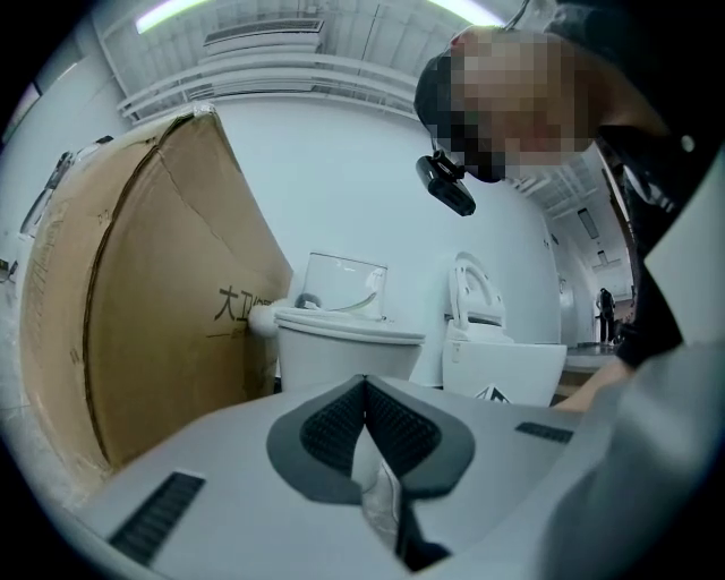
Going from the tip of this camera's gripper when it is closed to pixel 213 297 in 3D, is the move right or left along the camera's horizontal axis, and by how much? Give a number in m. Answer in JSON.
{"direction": "left", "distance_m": 0.281}

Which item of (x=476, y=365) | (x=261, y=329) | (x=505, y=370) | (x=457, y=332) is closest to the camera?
(x=261, y=329)

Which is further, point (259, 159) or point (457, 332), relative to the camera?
point (259, 159)

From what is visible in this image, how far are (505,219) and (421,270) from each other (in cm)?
139.8

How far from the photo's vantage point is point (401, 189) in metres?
1.160

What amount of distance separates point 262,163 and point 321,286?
1.075 meters

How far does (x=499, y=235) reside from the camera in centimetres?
137.0

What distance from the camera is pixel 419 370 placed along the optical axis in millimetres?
967

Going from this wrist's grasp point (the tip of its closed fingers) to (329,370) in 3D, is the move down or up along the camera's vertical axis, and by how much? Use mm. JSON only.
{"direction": "down", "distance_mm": 74}

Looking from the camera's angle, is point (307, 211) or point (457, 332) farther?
point (307, 211)

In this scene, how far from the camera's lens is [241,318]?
37.6 centimetres

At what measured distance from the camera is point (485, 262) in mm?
1244

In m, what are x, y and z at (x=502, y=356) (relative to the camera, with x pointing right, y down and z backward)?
(0.587, 0.274, -0.577)

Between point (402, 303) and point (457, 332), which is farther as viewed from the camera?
point (402, 303)

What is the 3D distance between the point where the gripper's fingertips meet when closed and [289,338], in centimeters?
21.4

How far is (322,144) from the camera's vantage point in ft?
3.579

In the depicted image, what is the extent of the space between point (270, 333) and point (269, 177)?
3.622ft

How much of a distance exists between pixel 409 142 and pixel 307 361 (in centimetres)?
198.1

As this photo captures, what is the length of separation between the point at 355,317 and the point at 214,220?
1.654ft

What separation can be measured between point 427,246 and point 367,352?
1051 mm

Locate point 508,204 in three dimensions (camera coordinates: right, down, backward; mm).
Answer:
(1738, -1042, -1554)

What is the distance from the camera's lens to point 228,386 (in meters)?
0.310

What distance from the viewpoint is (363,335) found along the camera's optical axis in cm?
24.4

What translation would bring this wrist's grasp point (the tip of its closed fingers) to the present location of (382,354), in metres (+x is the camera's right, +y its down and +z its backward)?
(0.023, 0.046, -0.150)

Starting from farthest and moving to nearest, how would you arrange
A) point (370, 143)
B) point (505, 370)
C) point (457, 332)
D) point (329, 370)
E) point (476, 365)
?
point (370, 143)
point (457, 332)
point (476, 365)
point (505, 370)
point (329, 370)

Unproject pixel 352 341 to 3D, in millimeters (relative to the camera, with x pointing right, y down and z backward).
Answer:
(-15, 75, -248)

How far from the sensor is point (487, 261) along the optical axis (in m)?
1.255
